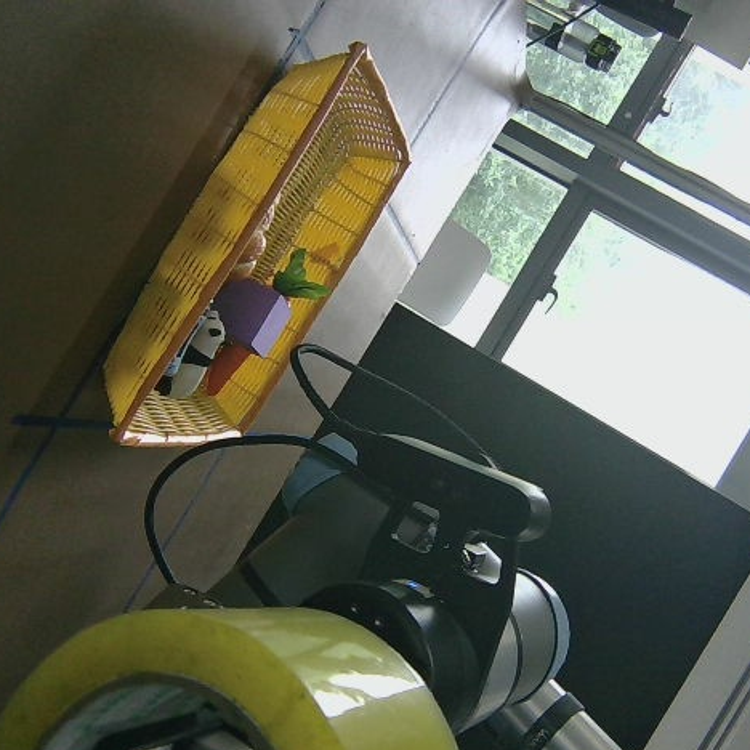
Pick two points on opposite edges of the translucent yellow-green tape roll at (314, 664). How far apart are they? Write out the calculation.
Actual size: about 10.9 cm
Edge pixels: (18, 689), (427, 689)
Size in pixels = 427 - 18 = 409 px
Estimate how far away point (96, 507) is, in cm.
79.2
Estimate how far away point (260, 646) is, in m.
0.160
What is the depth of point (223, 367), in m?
0.819
